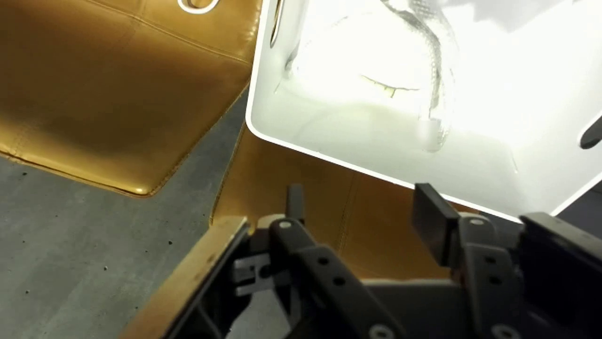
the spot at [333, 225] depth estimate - 18 inches
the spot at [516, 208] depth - 17 inches
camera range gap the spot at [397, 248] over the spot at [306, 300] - 15 inches
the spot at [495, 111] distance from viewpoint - 19 inches
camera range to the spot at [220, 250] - 4 inches
